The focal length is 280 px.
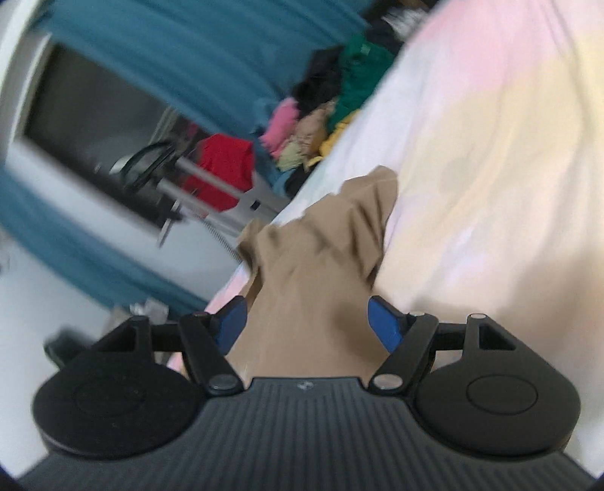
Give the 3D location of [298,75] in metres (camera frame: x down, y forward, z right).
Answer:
(-0.819, 1.275, -0.036)

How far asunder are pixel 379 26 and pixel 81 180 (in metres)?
1.938

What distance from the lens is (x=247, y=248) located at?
38.5 cm

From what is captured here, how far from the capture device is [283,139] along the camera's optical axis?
46.13 inches

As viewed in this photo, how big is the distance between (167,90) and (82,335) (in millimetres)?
1632

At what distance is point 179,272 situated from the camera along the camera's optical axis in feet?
5.799

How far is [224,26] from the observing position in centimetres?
107.6

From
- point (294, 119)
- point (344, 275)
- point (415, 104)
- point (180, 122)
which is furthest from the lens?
point (180, 122)

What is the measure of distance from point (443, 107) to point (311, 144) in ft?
2.602

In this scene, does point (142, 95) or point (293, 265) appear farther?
point (142, 95)

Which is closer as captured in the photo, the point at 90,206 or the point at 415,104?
the point at 415,104

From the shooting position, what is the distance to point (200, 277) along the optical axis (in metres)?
1.799

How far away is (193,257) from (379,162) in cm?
165.3

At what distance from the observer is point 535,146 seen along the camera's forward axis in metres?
0.143

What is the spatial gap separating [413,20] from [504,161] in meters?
1.081

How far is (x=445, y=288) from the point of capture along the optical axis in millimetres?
170

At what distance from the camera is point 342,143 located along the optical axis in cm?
40.1

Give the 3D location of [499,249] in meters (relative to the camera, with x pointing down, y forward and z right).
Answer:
(0.009, 0.146, 0.122)

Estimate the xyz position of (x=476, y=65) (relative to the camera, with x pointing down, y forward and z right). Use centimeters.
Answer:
(-18.3, 21.9, 18.5)

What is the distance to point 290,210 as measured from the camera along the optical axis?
0.457m

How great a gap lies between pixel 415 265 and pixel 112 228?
193.0cm

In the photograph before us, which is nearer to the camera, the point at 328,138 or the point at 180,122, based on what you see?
the point at 328,138

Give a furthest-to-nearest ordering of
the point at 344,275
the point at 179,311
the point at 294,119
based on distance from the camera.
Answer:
the point at 179,311, the point at 294,119, the point at 344,275
